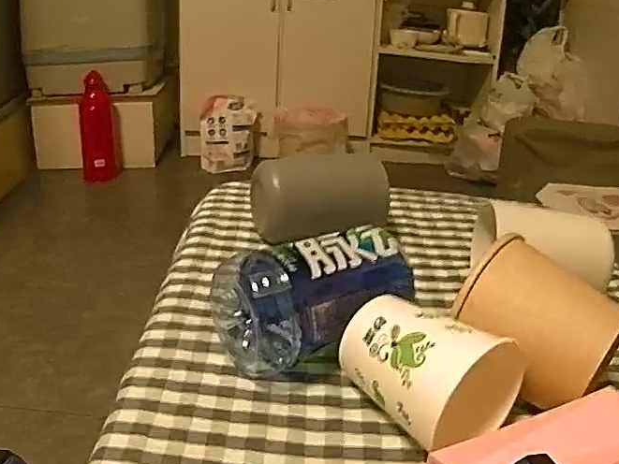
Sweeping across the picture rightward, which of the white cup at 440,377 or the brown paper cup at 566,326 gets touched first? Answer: The white cup.
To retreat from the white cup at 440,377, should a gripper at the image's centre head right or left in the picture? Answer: Left.
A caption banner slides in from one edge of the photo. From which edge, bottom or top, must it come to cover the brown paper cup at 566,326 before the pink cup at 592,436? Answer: Top.
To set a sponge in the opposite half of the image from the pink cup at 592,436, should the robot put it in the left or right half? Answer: Left.
